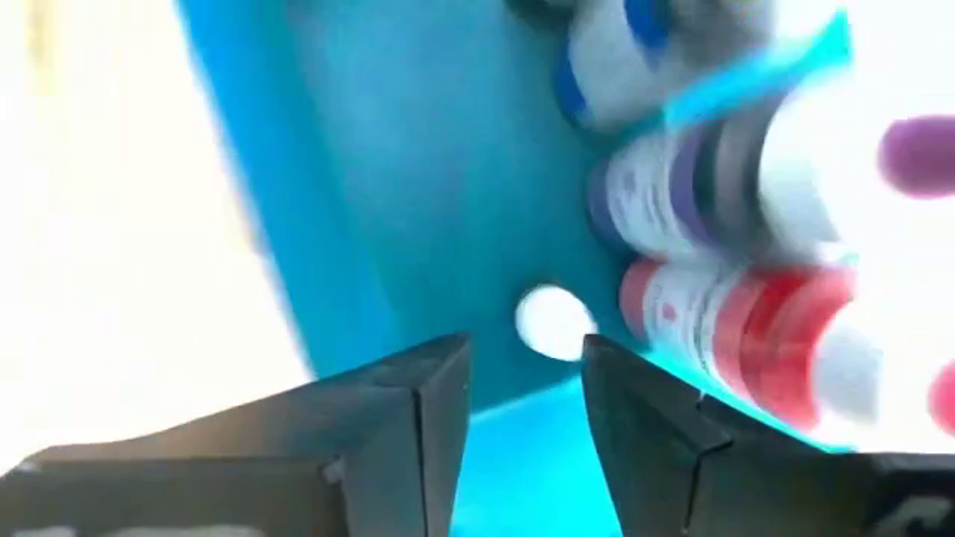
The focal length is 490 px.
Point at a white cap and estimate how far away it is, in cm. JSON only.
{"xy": [552, 319], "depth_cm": 13.7}
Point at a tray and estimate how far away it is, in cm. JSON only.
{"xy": [523, 358], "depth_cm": 15.4}
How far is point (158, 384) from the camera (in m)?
0.145
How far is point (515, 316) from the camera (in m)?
0.152
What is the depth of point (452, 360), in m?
0.091
